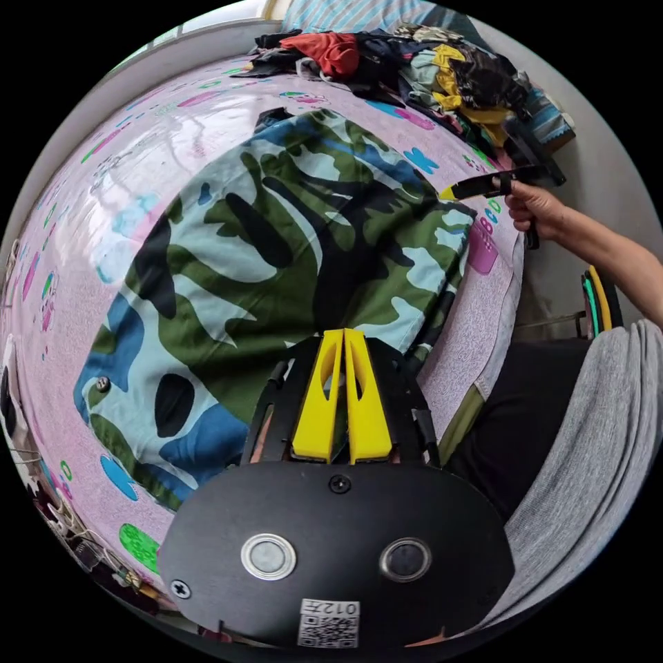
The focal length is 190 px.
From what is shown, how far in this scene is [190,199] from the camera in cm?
12.6

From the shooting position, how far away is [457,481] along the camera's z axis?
1.71 inches

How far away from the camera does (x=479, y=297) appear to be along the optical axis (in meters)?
0.263

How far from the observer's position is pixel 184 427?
136 mm

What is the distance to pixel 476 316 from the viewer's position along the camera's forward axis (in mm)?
255

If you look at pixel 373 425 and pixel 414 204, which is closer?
pixel 373 425

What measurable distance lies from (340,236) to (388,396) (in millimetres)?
165

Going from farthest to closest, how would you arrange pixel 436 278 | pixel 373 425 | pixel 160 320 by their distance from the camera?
pixel 436 278 > pixel 160 320 > pixel 373 425

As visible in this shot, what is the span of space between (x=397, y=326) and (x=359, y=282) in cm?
5.8

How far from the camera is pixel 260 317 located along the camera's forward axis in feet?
0.523

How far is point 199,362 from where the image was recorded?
5.66 inches

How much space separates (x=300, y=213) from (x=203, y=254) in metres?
0.104

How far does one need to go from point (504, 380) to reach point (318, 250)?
1.151 feet

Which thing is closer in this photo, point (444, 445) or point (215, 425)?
point (215, 425)

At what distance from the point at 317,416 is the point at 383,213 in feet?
0.762

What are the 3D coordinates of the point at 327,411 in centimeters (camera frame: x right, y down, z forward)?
(-0.3, 3.0, 7.5)

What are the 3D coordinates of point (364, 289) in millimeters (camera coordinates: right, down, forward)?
(30, -47, 189)

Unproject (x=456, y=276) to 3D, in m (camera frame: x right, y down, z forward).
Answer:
(0.153, -0.076, 0.208)

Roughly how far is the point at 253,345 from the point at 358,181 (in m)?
0.234

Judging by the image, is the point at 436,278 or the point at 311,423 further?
the point at 436,278

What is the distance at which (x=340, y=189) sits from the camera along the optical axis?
0.190m

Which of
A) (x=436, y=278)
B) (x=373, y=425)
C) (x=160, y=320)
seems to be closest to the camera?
(x=373, y=425)

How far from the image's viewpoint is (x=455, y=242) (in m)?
0.207
